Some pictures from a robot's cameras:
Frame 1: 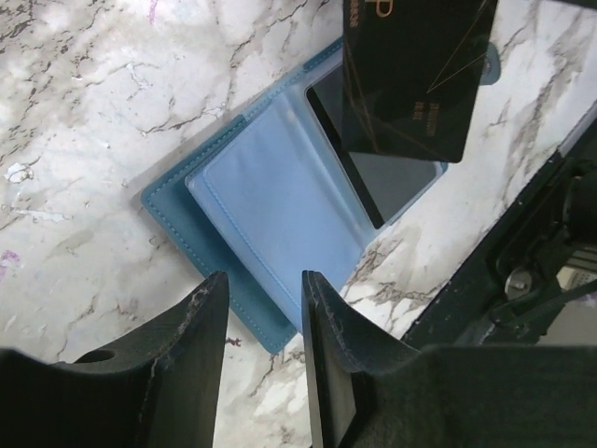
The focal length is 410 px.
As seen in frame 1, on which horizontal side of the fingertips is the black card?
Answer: right
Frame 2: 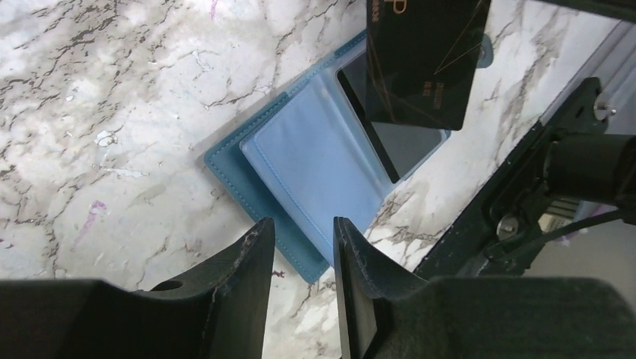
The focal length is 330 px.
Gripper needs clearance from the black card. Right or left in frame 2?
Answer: left
